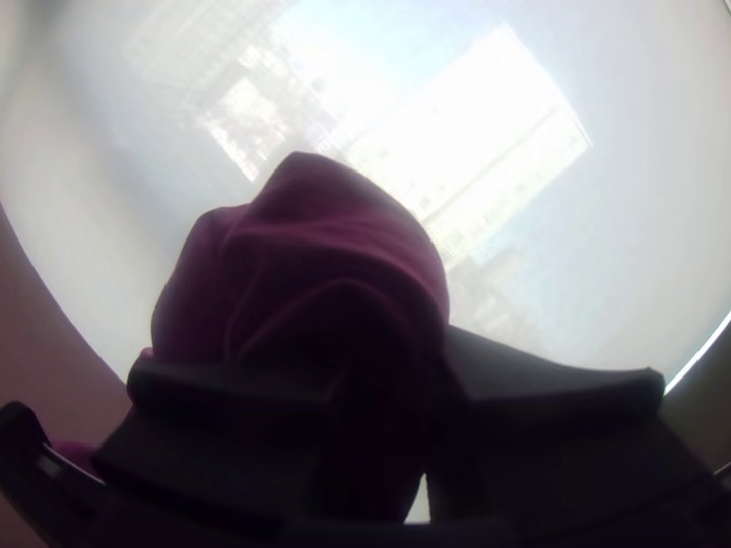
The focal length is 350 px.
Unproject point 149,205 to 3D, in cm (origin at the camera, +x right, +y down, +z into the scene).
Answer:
(-30.0, -8.4, 40.9)

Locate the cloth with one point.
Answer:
(318,245)

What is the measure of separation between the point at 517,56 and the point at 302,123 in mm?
281

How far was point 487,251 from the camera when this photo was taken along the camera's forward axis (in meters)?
0.428

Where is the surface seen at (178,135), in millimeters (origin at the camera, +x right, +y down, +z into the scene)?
(-249, -170, 380)

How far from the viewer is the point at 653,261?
1.406ft

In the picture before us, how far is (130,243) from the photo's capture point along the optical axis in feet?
1.388

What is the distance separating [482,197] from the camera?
404 millimetres

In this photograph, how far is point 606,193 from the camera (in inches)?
15.56

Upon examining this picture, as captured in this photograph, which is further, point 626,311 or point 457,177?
point 626,311

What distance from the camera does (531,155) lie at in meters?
0.384

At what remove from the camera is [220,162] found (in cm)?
39.3

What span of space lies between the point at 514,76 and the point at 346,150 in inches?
9.02

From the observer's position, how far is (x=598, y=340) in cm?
47.8

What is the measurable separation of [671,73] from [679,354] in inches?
22.01

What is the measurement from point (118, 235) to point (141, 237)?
4.8 centimetres

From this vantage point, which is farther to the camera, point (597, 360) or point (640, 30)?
point (597, 360)
